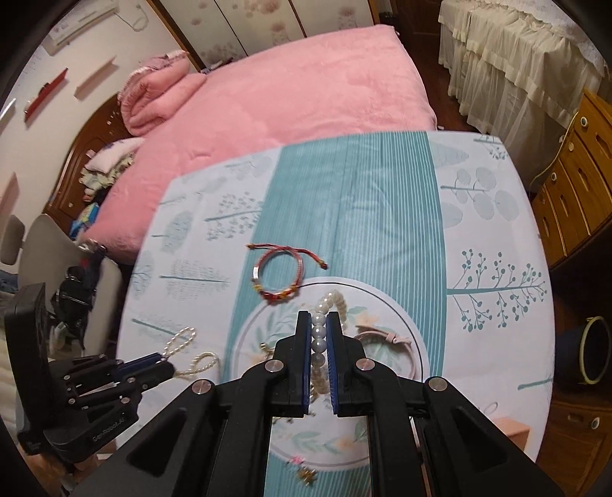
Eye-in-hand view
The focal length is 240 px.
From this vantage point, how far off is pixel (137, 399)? 114 millimetres
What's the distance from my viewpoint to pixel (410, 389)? 67 millimetres
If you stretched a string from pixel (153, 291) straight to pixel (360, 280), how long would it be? 335 millimetres
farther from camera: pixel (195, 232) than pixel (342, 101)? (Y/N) N
